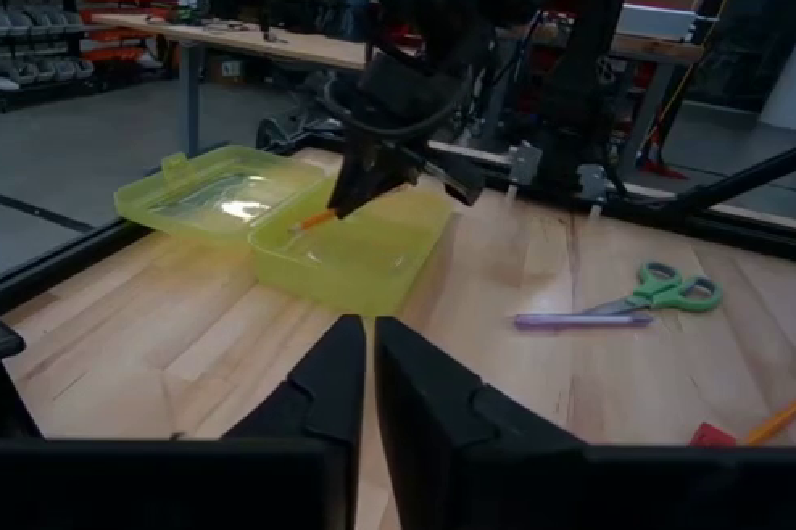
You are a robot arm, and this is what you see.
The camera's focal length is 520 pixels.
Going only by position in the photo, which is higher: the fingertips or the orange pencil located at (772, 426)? The fingertips are higher in the photo.
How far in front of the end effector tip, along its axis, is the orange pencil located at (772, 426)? Looks like 19.5 centimetres.
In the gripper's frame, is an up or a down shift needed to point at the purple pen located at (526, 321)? Go down.
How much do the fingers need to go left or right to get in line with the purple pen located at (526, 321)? 15.3 centimetres to the right.
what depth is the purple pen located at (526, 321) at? It's 43.1 centimetres away.
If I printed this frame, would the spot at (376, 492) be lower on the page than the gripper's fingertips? Yes.
